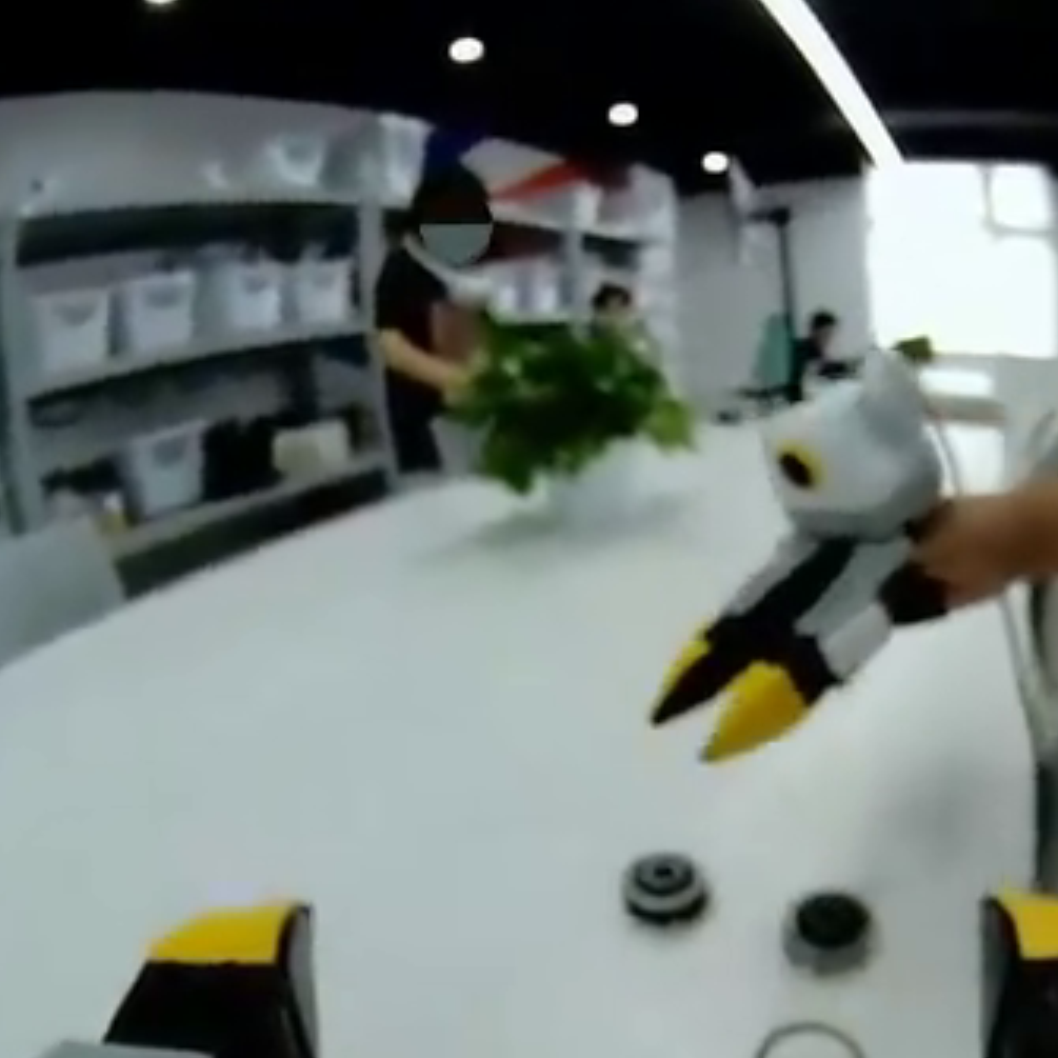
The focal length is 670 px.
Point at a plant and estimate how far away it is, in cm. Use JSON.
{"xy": [560, 390], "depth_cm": 85.9}
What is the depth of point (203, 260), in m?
2.021
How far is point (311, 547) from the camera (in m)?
1.037
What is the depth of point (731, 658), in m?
0.325
